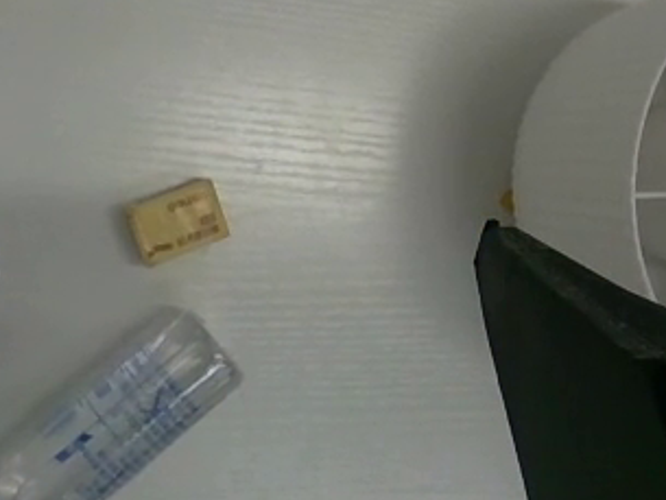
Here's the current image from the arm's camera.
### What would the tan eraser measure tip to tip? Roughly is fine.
It's about 3 cm long.

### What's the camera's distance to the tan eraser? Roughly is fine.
Somewhere near 30 cm.

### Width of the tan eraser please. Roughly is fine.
It measures about 2 cm.

